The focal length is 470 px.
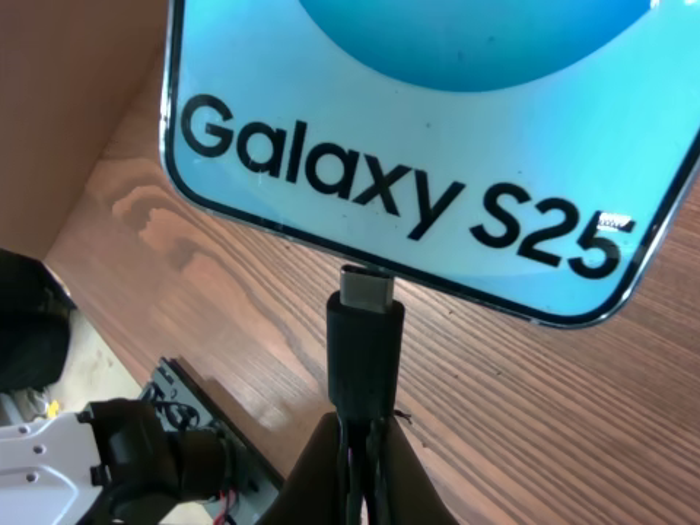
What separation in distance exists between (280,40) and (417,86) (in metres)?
0.019

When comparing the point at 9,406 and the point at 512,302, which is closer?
the point at 512,302

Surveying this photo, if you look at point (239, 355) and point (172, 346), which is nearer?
point (239, 355)

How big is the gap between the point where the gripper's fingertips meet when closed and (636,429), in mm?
298

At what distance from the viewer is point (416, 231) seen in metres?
0.065

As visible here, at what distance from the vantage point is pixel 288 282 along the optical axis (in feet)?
1.656

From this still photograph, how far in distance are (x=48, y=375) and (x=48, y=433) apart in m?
2.244

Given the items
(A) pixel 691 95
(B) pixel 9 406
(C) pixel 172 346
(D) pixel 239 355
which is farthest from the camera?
(B) pixel 9 406

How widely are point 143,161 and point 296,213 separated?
28.84 inches

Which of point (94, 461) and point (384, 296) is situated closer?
point (384, 296)

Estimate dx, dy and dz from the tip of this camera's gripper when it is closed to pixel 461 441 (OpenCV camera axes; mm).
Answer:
(86, 105, 273)

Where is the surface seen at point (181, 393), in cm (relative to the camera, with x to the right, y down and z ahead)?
(-18.0, 14.0, 51.0)

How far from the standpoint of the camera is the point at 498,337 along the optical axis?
37.5 centimetres

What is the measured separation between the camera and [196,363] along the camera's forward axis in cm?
54.4

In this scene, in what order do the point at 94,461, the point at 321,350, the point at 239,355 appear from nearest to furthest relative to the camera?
the point at 94,461 → the point at 321,350 → the point at 239,355

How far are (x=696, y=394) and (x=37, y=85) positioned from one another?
2.787ft

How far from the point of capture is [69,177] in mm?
764

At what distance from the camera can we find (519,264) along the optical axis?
6.3 centimetres

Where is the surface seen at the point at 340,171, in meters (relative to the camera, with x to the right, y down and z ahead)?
(-0.001, -0.013, 0.066)

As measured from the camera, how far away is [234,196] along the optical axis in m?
0.071

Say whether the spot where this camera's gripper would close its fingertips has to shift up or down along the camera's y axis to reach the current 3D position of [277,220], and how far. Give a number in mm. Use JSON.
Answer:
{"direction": "up", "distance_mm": 41}

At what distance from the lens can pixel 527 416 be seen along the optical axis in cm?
34.8

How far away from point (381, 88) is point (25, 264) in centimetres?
253.7

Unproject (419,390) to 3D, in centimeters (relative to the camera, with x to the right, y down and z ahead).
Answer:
(5.9, 10.7, 39.7)

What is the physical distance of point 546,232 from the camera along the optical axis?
0.200 feet

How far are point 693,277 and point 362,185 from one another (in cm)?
34.4

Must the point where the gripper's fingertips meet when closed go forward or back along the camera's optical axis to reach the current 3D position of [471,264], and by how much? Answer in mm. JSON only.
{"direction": "back", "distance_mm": 30}
